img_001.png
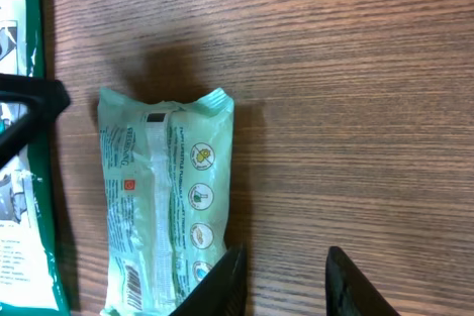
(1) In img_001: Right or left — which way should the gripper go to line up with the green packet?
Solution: left
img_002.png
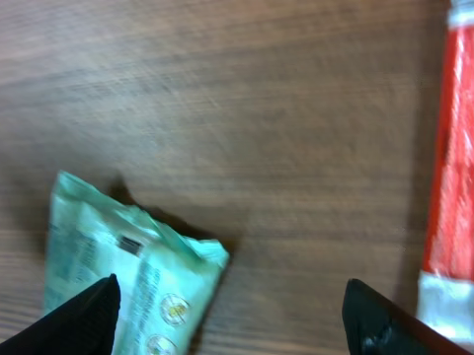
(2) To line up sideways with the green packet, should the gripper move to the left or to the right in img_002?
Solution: left
